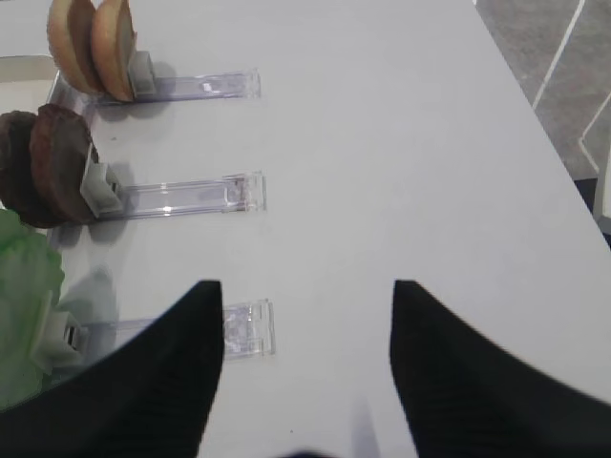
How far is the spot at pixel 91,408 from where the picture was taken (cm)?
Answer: ~6 cm
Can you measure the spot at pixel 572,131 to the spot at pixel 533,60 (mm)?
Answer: ~379 mm
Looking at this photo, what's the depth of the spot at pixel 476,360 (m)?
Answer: ~0.08 m
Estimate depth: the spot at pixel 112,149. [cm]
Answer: ~44 cm
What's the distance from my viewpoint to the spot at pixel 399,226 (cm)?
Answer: ~38 cm
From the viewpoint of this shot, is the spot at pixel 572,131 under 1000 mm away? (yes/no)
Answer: No
